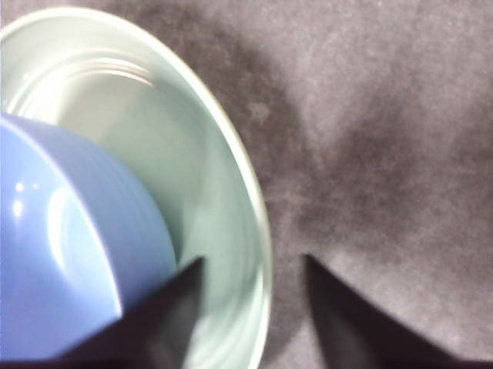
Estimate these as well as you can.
What left/right and up/down correction puts the plate at column 208, row 177 dead ahead of the jaws?
A. left: 1.8 cm, down: 2.7 cm B. left: 1.8 cm, up: 2.7 cm
B.
Side of the bowl at column 61, row 231 with respect to the end effector: left or right?
A. left B. right
A.
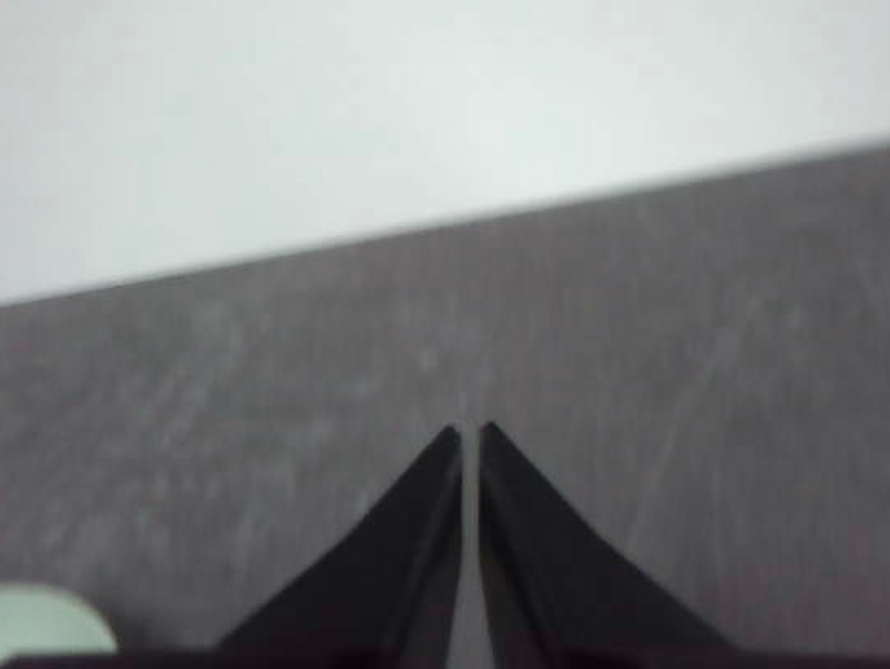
What left/right and up/down correction puts the green plate at column 17, row 622 dead ahead of the jaws?
A. right: 19.0 cm, down: 17.9 cm B. left: 19.0 cm, up: 17.9 cm C. right: 19.0 cm, up: 17.9 cm D. left: 19.0 cm, down: 17.9 cm
D.
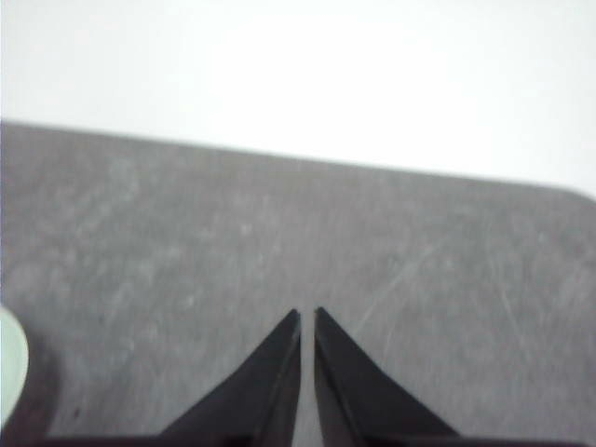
What left/right and up/down correction puts the green plate at column 10, row 368 dead ahead of the jaws?
A. right: 18.1 cm, up: 10.4 cm B. right: 18.1 cm, down: 10.4 cm C. left: 18.1 cm, up: 10.4 cm D. left: 18.1 cm, down: 10.4 cm
D.
